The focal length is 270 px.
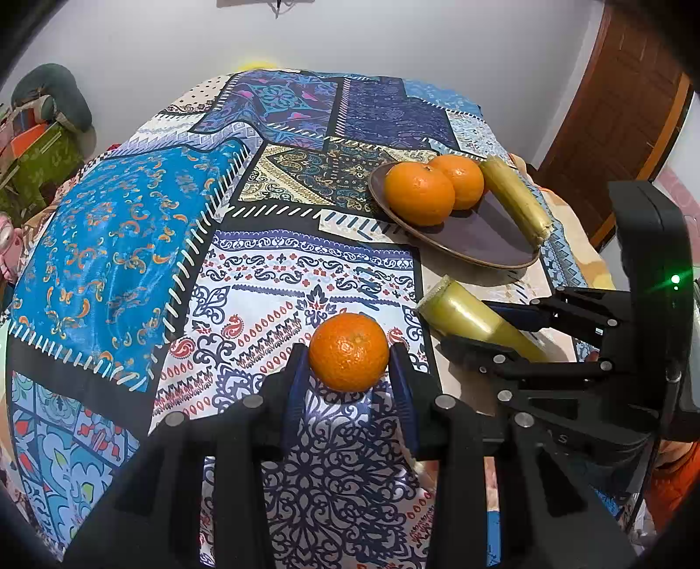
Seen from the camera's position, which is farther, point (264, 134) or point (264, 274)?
point (264, 134)

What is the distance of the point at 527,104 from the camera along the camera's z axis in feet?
4.073

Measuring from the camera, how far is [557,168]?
147.7 centimetres

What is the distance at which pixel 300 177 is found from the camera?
0.260 metres

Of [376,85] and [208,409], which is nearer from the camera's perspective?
[208,409]

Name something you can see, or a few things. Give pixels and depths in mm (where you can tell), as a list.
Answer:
- brown door (621, 110)
- patchwork cloth (131, 228): 159 mm

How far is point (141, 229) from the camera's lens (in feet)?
0.540

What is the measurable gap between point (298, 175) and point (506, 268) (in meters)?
0.216

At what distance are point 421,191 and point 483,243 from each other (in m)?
0.089

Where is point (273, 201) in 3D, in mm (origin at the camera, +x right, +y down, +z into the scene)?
(-68, -71, 222)

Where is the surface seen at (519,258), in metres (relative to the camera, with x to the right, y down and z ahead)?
(0.158, -0.022, 0.215)

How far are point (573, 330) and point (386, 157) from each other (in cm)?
29.6

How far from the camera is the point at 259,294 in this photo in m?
0.171

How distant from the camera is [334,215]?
225 mm

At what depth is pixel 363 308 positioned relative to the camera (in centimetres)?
17.7

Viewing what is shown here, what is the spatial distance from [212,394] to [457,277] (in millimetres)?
196

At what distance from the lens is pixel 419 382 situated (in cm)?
8.8

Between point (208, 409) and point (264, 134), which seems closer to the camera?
point (208, 409)
